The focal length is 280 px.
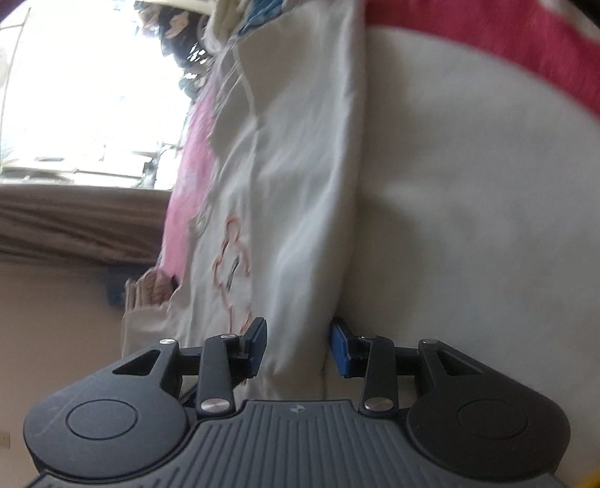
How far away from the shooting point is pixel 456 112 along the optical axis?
4.08 inches

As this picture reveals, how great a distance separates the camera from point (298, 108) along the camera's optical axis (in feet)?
0.68

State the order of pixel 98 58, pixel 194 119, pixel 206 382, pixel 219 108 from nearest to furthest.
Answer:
pixel 206 382, pixel 219 108, pixel 194 119, pixel 98 58

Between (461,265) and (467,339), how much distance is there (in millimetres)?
32

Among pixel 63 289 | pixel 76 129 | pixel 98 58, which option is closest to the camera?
pixel 63 289

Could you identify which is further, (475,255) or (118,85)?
(118,85)

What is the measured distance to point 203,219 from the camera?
17.36 inches

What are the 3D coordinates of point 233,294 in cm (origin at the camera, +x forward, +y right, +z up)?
(30.9, -7.3, -4.0)

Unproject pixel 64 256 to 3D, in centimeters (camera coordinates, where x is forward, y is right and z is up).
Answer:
(132.8, -149.3, 1.4)

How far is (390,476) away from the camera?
0.116 ft

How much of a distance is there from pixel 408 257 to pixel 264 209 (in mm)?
112

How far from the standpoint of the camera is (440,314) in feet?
0.37

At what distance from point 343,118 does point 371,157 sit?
3.1cm

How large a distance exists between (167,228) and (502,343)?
2.590 feet

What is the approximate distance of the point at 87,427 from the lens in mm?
39

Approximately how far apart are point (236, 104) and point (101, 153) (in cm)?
294.6

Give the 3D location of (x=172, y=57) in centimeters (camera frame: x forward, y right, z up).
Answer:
(150.5, -92.3, 147.2)

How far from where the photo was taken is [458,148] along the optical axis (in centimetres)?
10.4

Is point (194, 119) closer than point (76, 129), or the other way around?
point (194, 119)

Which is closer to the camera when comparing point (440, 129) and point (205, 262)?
point (440, 129)

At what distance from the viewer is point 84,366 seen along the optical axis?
1.12 metres

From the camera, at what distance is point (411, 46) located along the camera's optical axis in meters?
0.12

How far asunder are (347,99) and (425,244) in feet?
0.33
